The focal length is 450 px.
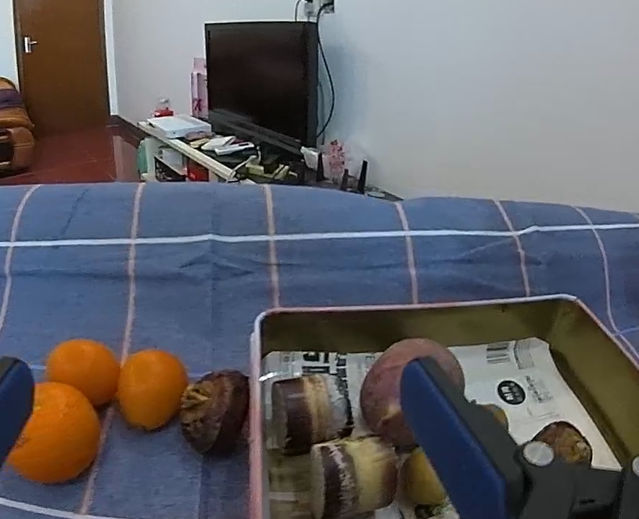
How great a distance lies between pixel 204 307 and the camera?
10.04 inches

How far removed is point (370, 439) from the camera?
0.542 feet

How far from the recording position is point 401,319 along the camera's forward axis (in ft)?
0.758

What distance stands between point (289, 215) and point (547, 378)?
200 mm

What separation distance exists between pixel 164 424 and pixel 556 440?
18.9 cm

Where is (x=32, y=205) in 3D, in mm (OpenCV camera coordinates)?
(-200, -37, 263)

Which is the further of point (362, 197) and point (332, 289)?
point (362, 197)

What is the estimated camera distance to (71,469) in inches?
5.85

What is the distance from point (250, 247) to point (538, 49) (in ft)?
3.389

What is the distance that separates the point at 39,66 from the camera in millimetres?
3105

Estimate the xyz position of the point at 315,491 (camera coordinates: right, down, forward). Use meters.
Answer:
(0.003, 0.088, 0.153)

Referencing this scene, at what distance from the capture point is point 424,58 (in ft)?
3.967

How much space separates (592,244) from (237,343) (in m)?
0.285

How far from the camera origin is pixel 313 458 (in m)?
0.161

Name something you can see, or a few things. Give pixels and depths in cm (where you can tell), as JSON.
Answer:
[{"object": "tin tray", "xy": [619, 341]}, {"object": "oranges", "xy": [84, 406], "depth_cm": 16.4}]

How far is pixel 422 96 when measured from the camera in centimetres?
126.0

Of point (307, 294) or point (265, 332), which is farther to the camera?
point (307, 294)

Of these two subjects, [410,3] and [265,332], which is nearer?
[265,332]
